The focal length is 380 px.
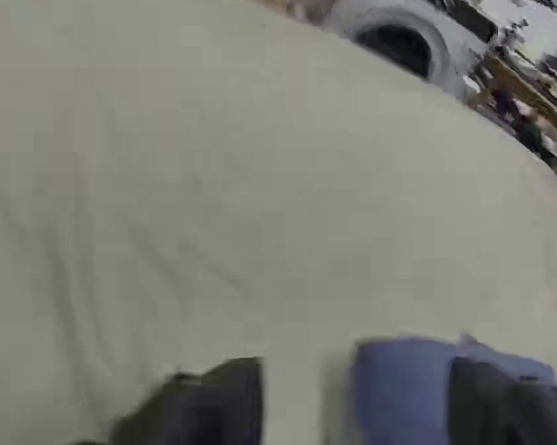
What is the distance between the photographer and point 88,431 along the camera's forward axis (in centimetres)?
13.2

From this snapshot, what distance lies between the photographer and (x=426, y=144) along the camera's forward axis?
550 millimetres

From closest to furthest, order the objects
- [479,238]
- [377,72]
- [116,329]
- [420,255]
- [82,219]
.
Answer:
[116,329] < [82,219] < [420,255] < [479,238] < [377,72]

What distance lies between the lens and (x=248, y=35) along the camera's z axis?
53.1 cm

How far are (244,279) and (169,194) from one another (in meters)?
0.075

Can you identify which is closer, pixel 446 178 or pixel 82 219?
pixel 82 219

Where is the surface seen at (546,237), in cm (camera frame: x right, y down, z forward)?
(46.5, 3.3, 54.6)

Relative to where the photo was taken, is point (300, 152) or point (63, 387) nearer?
point (63, 387)

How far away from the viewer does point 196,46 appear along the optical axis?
417 millimetres

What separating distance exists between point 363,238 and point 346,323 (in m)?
0.093

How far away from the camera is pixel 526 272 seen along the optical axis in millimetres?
416

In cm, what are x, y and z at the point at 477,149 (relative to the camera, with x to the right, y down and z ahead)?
(40.5, -14.9, 69.0)

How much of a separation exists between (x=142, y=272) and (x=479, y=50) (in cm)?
139.0

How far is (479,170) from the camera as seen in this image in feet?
1.961

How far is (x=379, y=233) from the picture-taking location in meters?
0.324

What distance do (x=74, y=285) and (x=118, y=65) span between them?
23.0 centimetres

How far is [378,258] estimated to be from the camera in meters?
0.299

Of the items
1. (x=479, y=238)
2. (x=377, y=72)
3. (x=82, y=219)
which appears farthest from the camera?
(x=377, y=72)

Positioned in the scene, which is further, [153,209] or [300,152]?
[300,152]

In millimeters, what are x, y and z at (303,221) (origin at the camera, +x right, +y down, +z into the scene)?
(19, -1, 290)

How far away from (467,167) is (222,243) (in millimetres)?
500

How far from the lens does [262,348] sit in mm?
200

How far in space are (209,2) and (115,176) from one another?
0.486 m
